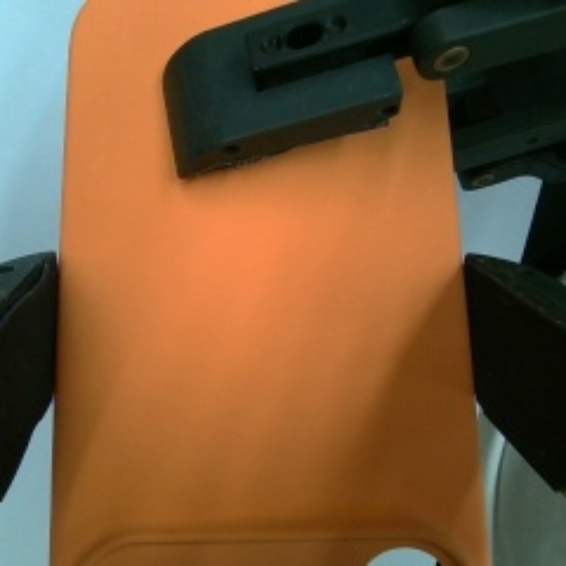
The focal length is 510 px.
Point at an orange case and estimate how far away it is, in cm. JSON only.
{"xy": [265, 406], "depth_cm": 8.1}
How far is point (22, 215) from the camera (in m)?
0.209
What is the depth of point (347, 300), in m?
0.084
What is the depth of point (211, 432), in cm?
8.0
